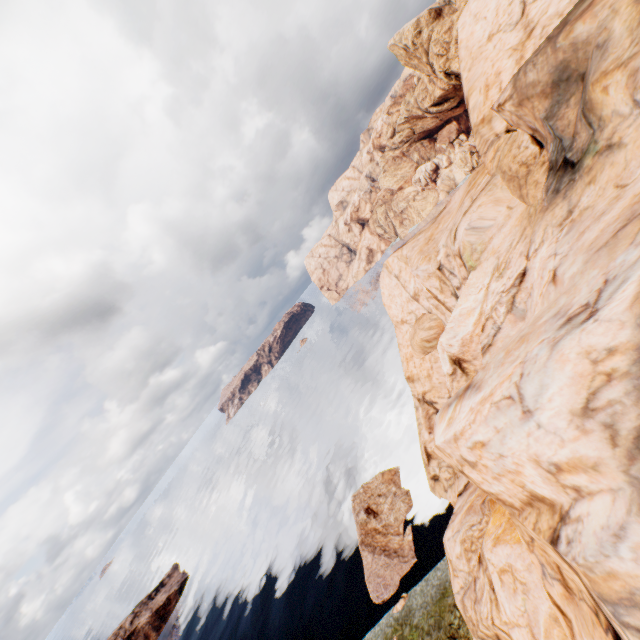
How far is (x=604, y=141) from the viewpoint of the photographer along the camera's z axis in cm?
988

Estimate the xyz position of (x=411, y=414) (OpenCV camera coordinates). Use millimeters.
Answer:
(13564, 14009, 47438)

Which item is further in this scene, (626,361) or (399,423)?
(399,423)

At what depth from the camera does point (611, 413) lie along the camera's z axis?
514 cm

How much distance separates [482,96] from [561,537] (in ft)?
75.7

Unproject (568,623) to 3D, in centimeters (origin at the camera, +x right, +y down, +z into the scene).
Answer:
(684, 835, 880)

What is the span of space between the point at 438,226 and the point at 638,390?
74.1 feet

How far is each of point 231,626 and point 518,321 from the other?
65.1 m

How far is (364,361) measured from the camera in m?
78.0

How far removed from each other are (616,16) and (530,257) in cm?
722

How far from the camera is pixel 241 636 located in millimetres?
46625

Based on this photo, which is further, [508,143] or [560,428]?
[508,143]

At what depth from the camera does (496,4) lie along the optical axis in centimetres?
1970

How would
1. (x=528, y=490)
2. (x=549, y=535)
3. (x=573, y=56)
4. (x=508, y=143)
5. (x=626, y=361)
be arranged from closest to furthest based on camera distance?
1. (x=626, y=361)
2. (x=549, y=535)
3. (x=528, y=490)
4. (x=573, y=56)
5. (x=508, y=143)

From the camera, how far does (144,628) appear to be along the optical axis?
73.5 metres

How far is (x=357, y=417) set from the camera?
61500 mm

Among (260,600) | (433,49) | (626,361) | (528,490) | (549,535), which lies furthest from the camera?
(433,49)

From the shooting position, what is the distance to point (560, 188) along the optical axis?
1171cm

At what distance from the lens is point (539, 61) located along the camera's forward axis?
40.5ft

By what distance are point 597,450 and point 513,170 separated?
14830mm

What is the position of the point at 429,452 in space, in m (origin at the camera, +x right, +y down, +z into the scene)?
(11.78, 14.26, 34.44)

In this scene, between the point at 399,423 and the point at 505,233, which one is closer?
the point at 505,233

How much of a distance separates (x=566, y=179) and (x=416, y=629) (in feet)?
107
